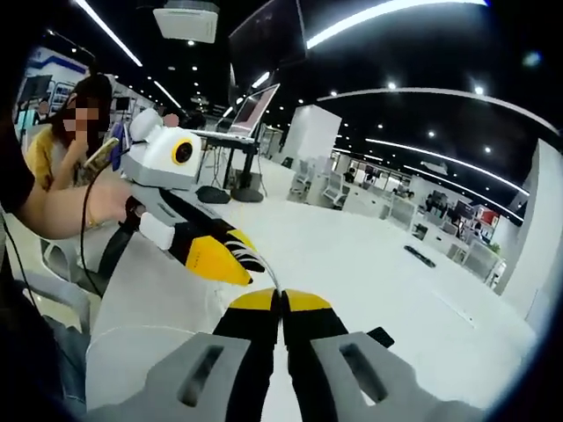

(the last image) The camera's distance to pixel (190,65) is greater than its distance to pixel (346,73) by 1.7 feet.
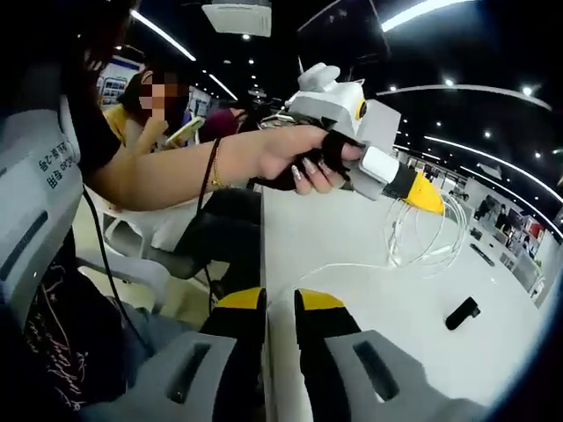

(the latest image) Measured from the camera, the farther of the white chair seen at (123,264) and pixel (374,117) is pixel (374,117).
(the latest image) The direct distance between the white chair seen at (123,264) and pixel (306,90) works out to 1.5 feet.
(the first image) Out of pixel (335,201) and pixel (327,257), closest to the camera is pixel (327,257).
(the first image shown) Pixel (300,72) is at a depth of 10.3 feet.
